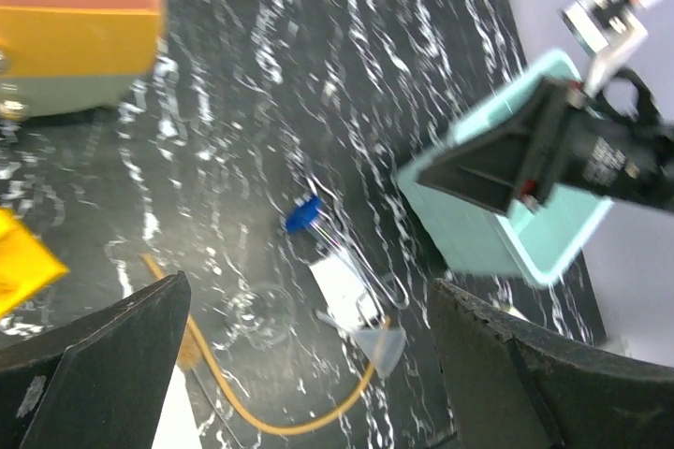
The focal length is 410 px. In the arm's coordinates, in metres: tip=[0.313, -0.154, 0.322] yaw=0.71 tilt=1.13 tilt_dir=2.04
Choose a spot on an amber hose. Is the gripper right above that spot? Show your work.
Amber hose: at (286, 430)
Spot straight below the gripper: (173, 296)
Gap right in the picture ≈ 0.129 m
Gap up in the picture ≈ -0.144 m
Picture right, in the arm's axes = (cos(yaw), sin(yaw)) = (cos(0.71), sin(0.71)) = (0.758, 0.652)
Picture up, in the arm's axes = (-sin(yaw), cos(yaw)) = (-0.652, 0.758)
Move = gap right · picture right + gap up · picture up = 0.129 · (0.758, 0.652) + (-0.144) · (-0.652, 0.758) = (0.192, -0.025) m
Goal = tip + move = (0.313, -0.154) + (0.192, -0.025) = (0.505, -0.179) m
Length of the move = √(0.192² + (-0.025)²) = 0.194 m
Lined up (within 0.02 m)? 0.194 ≥ 0.02, so no
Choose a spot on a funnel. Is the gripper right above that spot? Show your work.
Funnel: at (380, 341)
Spot straight below the gripper: (173, 296)
Gap right in the picture ≈ 0.239 m
Gap up in the picture ≈ -0.051 m
Picture right, in the arm's axes = (cos(yaw), sin(yaw)) = (cos(0.71), sin(0.71)) = (0.758, 0.652)
Picture up, in the arm's axes = (-sin(yaw), cos(yaw)) = (-0.652, 0.758)
Move = gap right · picture right + gap up · picture up = 0.239 · (0.758, 0.652) + (-0.051) · (-0.652, 0.758) = (0.214, 0.117) m
Goal = tip + move = (0.313, -0.154) + (0.214, 0.117) = (0.527, -0.037) m
Length of the move = √(0.214² + 0.117²) = 0.244 m
Lined up (within 0.02 m)? 0.244 ≥ 0.02, so no
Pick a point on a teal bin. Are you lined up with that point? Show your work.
Teal bin: at (520, 253)
Spot straight below the gripper: (173, 296)
Gap right in the picture ≈ 0.344 m
Gap up in the picture ≈ 0.049 m
Picture right, in the arm's axes = (cos(yaw), sin(yaw)) = (cos(0.71), sin(0.71)) = (0.758, 0.652)
Picture up, in the arm's axes = (-sin(yaw), cos(yaw)) = (-0.652, 0.758)
Move = gap right · picture right + gap up · picture up = 0.344 · (0.758, 0.652) + 0.049 · (-0.652, 0.758) = (0.229, 0.261) m
Goal = tip + move = (0.313, -0.154) + (0.229, 0.261) = (0.542, 0.107) m
Length of the move = √(0.229² + 0.261²) = 0.347 m
Lined up (within 0.02 m)? 0.347 ≥ 0.02, so no
